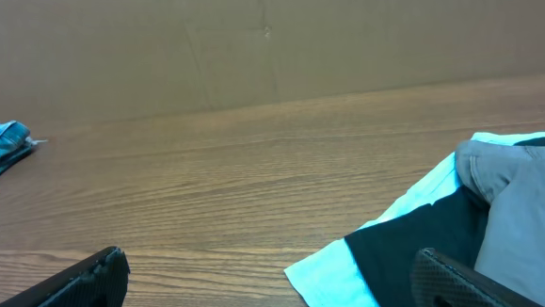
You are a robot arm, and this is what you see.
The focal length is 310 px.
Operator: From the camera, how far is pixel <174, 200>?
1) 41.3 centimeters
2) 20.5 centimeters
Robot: 1) 41.3 centimeters
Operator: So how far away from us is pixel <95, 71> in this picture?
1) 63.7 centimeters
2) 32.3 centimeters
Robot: 1) 63.7 centimeters
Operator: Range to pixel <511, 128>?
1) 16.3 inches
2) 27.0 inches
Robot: 1) 16.3 inches
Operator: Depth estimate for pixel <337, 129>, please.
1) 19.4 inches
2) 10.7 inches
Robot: 1) 19.4 inches
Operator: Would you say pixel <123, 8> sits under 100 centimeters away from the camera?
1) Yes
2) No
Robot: 1) Yes
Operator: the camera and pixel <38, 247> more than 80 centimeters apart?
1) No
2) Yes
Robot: 1) No
